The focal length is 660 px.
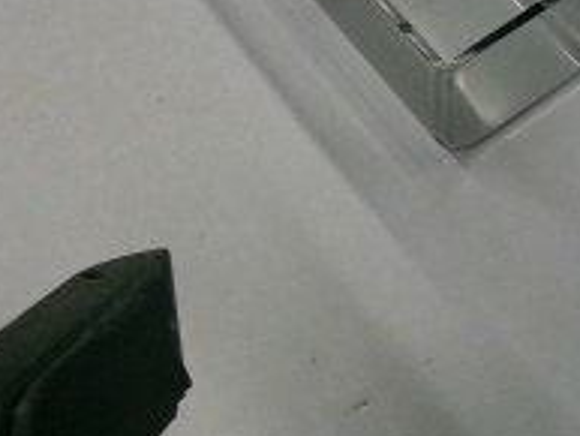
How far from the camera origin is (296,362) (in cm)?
15.4

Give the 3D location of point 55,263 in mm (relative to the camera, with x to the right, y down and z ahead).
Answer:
(-56, 11, 176)

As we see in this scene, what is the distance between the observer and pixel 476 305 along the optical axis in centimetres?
14.9

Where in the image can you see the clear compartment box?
(494,58)

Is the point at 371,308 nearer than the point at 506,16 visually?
Yes

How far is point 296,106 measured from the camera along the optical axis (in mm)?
178

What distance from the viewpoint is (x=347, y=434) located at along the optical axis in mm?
145

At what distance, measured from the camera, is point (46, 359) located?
6.7 cm

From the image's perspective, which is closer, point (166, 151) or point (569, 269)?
point (569, 269)

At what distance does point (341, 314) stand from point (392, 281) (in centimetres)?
1.4

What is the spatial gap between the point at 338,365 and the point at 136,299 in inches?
3.16

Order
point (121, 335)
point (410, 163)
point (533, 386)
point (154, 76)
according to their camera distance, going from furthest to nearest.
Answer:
point (154, 76) → point (410, 163) → point (533, 386) → point (121, 335)

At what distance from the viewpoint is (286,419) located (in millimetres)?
149

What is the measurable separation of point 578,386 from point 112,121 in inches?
5.40

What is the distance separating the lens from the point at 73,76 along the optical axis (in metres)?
0.196

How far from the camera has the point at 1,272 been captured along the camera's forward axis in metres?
0.178

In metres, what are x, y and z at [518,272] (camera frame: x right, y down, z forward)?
(0.055, 0.013, 0.150)

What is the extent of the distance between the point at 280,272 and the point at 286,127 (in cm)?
4.0
